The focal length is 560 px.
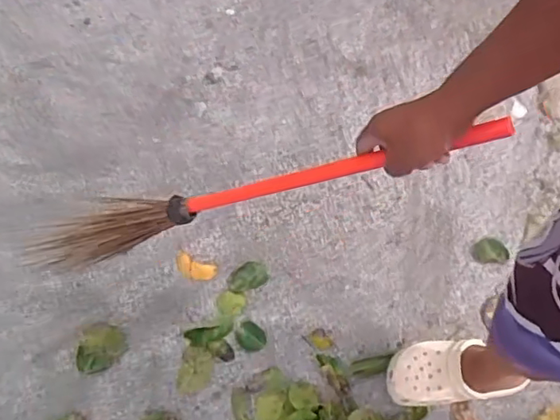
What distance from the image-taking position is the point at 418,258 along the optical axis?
1.305 metres

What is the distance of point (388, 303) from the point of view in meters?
1.276

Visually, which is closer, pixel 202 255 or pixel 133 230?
pixel 133 230

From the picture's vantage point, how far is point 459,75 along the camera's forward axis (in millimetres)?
511

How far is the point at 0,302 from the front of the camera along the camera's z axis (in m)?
1.353

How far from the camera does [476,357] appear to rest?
44.70 inches

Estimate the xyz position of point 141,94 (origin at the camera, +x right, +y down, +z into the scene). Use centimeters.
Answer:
(-37.1, -31.1, 152.6)

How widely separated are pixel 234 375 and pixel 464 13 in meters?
1.138

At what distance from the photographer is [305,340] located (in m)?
1.257

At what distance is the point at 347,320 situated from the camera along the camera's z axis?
4.169ft

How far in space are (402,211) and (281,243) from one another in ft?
1.004

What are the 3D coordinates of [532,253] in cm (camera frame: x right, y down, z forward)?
(28.6, 4.9, 62.6)

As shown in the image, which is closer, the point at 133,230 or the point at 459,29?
the point at 133,230

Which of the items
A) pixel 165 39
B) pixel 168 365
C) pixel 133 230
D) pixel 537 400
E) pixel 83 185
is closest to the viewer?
pixel 133 230

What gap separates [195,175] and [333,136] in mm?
366

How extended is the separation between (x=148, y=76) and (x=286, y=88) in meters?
0.378

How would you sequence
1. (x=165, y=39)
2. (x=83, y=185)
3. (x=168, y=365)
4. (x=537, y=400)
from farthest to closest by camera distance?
(x=165, y=39), (x=83, y=185), (x=168, y=365), (x=537, y=400)

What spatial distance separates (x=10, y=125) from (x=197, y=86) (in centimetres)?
50.9

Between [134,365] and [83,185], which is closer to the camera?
[134,365]

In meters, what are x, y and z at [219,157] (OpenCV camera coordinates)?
(-0.155, -0.134, 1.446)

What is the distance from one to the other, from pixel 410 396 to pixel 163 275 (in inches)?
24.67

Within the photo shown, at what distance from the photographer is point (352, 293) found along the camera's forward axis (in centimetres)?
129.3

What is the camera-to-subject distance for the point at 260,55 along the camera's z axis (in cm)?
154.6
